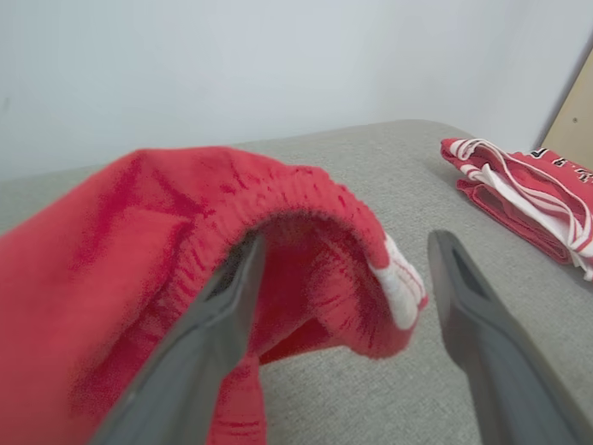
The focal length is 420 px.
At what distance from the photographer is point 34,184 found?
292 mm

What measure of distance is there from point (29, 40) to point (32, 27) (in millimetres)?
11

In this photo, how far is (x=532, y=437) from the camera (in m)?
0.059

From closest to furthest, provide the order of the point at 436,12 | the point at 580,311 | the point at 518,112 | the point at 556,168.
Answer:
the point at 580,311 < the point at 556,168 < the point at 436,12 < the point at 518,112

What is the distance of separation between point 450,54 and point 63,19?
1.926 feet

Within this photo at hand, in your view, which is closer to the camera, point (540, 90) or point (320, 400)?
point (320, 400)

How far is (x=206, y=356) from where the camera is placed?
77mm

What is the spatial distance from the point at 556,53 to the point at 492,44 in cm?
28.7

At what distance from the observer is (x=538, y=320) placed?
272 millimetres

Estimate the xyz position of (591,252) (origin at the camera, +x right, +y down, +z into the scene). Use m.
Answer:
(0.227, 0.023, 0.299)

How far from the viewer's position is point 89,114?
0.442 m

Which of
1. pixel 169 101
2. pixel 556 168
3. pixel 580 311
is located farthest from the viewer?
pixel 169 101

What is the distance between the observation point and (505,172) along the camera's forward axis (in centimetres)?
34.9

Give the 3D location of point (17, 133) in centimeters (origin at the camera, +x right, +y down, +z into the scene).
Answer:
(-26.0, -8.4, 41.4)

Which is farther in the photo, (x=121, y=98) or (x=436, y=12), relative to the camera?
(x=436, y=12)

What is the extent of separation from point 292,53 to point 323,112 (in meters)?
0.108

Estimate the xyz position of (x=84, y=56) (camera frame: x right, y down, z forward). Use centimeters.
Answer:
(-19.9, -15.7, 41.3)

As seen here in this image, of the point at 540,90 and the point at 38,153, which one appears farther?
the point at 540,90

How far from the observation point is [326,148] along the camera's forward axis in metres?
0.434

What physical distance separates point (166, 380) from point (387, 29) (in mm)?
637

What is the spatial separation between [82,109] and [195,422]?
0.438 m

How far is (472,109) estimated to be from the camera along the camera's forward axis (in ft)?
2.781

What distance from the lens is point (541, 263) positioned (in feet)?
1.094
